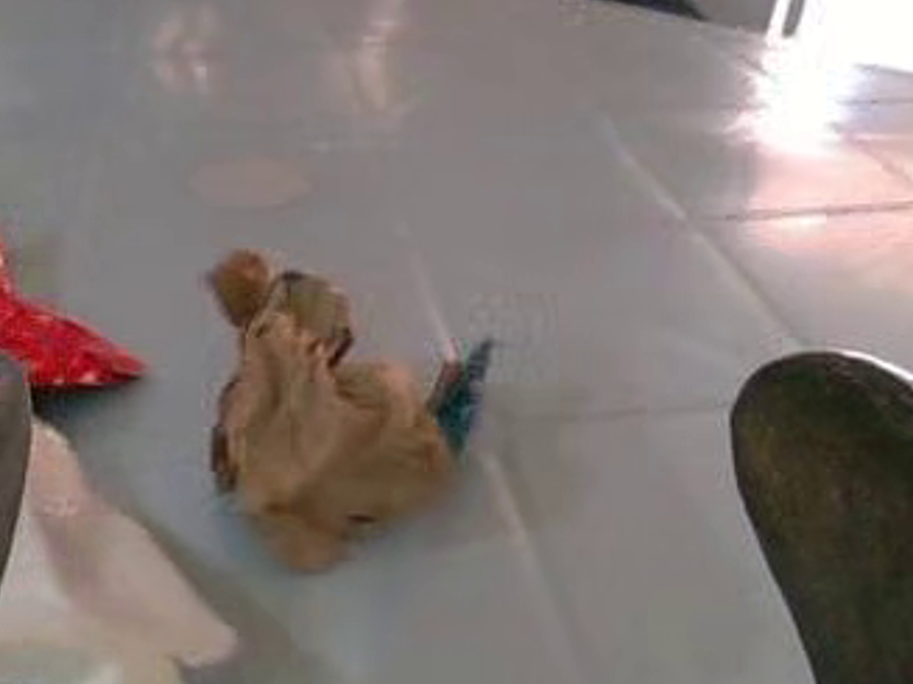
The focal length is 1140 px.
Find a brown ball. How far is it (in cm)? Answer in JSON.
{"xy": [336, 422], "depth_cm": 25.2}
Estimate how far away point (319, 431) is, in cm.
25.2
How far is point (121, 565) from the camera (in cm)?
24.2
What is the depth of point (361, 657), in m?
0.236
